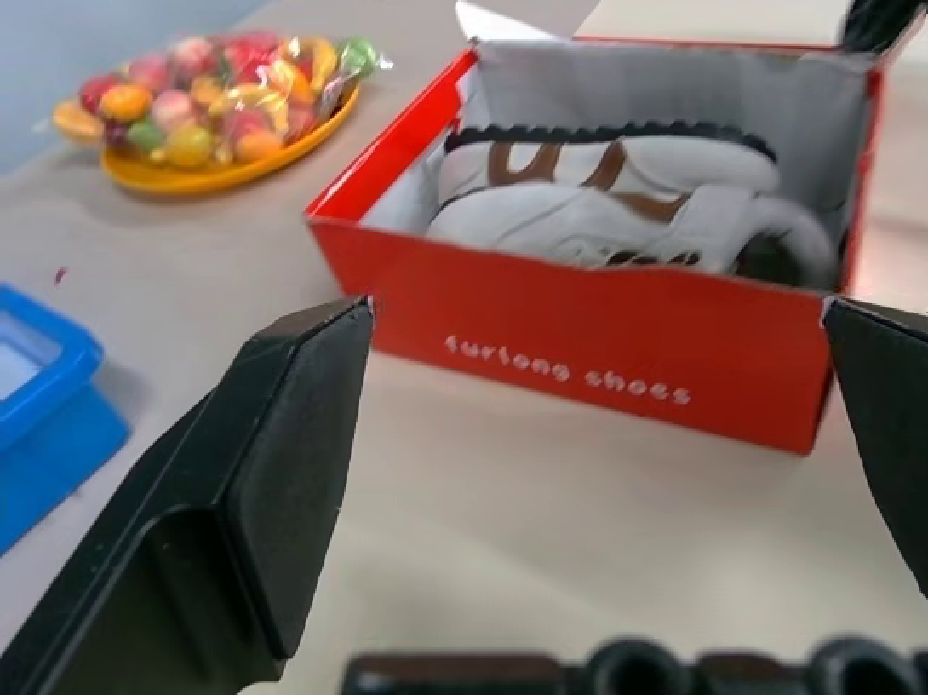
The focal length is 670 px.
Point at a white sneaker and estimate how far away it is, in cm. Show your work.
Location: (702, 227)
Endpoints: (445, 207), (830, 242)
Size in pixels = √((830 − 445)² + (242 − 207)²) = 387 px
True size ≈ 14.9 cm
Depth = focal length × true size / size in pixels = 670 × 14.9 / 387 = 25.8 cm
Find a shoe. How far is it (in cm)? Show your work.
Location: (637, 162)
Endpoints: (442, 167), (774, 154)
Size in pixels = √((774 − 442)² + (167 − 154)²) = 332 px
True size ≈ 14.8 cm
Depth = focal length × true size / size in pixels = 670 × 14.8 / 332 = 29.9 cm
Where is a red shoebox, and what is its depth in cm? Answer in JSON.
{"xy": [702, 363], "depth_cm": 22.7}
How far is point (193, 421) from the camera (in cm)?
6.6
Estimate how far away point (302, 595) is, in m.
0.07
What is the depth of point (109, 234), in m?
0.42
